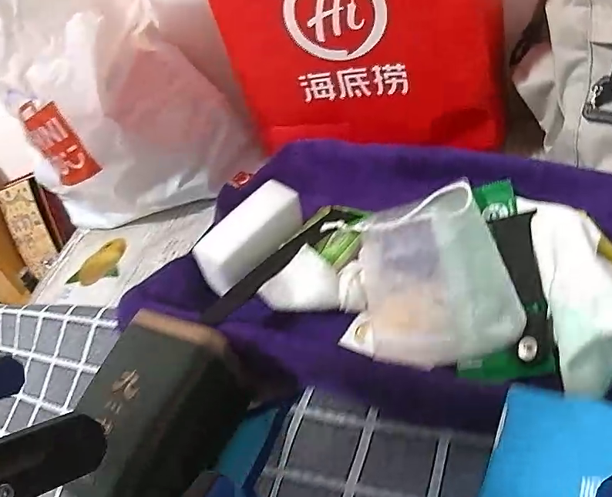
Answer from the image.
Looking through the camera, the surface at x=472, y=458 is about 21 cm away.
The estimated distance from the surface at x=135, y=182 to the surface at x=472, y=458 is 39 cm.
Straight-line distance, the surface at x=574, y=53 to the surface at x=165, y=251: 40 cm.
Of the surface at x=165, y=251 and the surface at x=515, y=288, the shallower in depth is the surface at x=515, y=288.
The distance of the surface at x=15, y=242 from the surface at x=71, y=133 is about 63 cm.
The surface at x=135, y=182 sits 45 cm from the camera.
